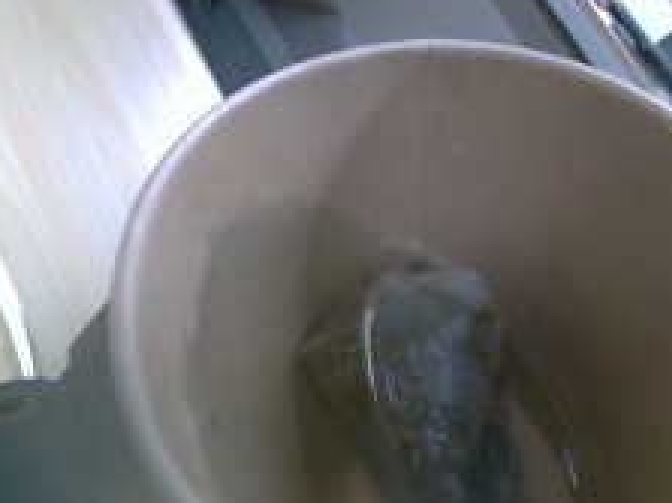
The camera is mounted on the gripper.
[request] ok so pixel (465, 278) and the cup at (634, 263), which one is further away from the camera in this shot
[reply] pixel (465, 278)
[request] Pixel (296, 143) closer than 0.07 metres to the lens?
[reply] no
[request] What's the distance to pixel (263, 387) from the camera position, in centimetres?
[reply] 12 centimetres
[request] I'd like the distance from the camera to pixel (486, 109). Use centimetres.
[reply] 10 centimetres
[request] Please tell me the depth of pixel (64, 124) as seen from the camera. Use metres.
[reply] 0.36 metres
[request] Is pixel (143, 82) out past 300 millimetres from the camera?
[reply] yes
